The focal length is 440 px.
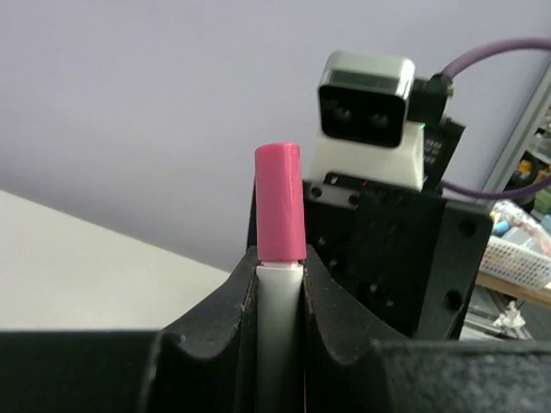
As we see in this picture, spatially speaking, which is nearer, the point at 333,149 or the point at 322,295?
the point at 322,295

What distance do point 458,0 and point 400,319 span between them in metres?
0.654

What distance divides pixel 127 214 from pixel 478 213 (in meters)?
0.810

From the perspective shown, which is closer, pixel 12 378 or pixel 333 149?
pixel 12 378

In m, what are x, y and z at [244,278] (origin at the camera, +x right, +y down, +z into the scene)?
(-0.008, 0.018, 0.112)

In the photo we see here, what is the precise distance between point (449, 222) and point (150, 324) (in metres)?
0.554

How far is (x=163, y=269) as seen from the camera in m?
0.784

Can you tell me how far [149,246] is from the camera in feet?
2.753

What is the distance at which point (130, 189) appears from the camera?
880 mm

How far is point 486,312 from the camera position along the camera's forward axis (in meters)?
1.025

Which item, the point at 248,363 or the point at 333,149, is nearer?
the point at 248,363

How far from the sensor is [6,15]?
0.785 m

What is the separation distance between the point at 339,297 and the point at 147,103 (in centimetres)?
78.5

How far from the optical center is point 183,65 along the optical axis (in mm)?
781

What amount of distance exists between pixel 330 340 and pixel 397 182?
161 millimetres

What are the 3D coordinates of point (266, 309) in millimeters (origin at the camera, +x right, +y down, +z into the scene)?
(-2, 25, 110)

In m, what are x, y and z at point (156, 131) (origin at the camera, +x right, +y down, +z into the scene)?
(-0.223, -0.140, 0.831)

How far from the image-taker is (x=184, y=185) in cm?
86.3

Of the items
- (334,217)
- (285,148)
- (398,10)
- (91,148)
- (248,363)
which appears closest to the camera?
(248,363)

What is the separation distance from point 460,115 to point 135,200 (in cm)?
63.3

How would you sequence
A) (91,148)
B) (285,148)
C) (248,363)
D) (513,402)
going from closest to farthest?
(513,402) → (248,363) → (285,148) → (91,148)

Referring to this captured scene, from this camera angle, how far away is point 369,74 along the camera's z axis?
0.194 m

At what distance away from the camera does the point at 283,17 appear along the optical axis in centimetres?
73.1
